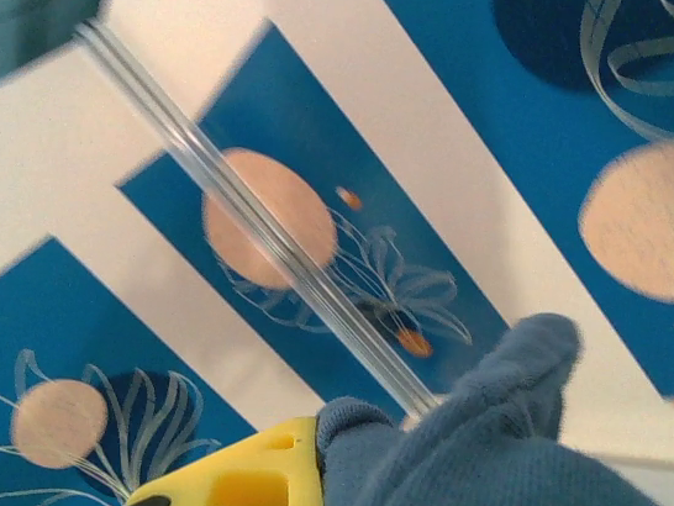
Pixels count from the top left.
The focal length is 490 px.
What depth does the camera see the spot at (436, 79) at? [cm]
roughly 46.9 centimeters
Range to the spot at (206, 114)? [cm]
roughly 69.3 centimeters
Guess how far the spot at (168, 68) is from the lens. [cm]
roughly 67.7 centimeters
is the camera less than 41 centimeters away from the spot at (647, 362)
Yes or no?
no
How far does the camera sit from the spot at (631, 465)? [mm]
roughly 666 millimeters
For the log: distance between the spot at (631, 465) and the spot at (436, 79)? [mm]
roughly 590 millimeters
